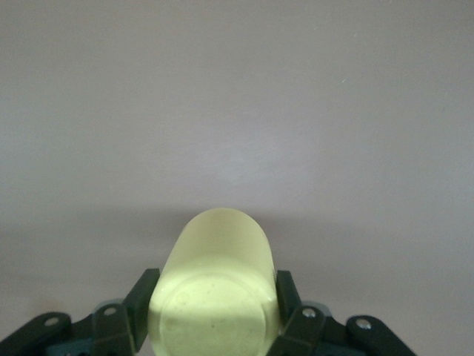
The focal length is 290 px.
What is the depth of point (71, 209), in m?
0.31
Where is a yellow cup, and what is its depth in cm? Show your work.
Location: (215, 302)
Endpoints: (158, 282), (274, 282)
Span in pixels = 274 - 158 = 116 px
Real span ≈ 5.5 cm
Distance from the camera = focal length * real span / span in pixels = 290 * 5.5 / 116 = 13.8 cm
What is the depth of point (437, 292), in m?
0.31
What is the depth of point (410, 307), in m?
0.31
